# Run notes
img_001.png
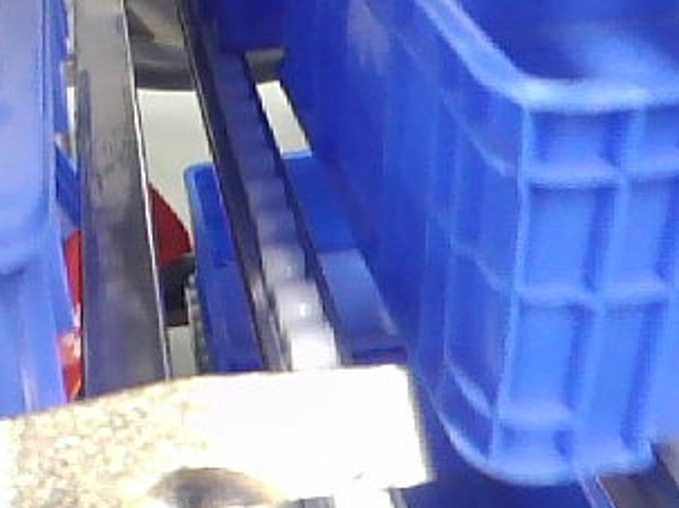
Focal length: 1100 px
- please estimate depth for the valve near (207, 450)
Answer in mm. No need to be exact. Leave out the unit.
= 120
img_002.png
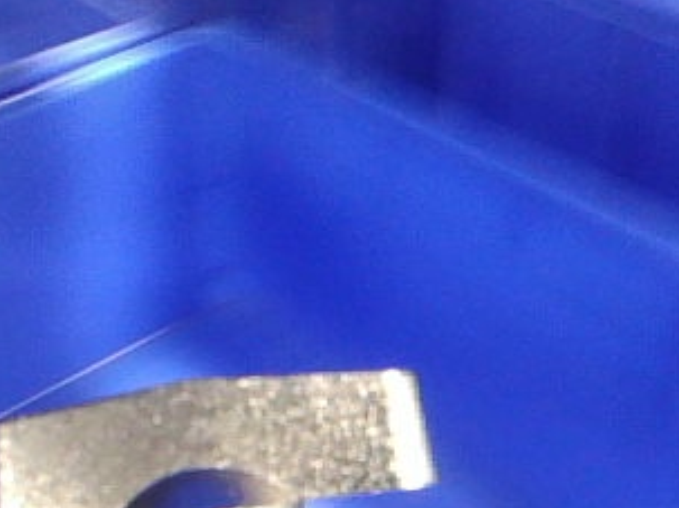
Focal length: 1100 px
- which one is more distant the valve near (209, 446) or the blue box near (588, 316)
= blue box
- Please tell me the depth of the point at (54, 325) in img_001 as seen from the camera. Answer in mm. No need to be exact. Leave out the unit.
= 334
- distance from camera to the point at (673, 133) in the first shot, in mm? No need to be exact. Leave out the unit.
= 366
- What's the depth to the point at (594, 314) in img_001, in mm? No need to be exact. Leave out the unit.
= 398
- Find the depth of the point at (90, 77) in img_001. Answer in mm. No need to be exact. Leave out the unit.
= 709
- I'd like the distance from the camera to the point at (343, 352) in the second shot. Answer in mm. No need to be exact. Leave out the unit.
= 547
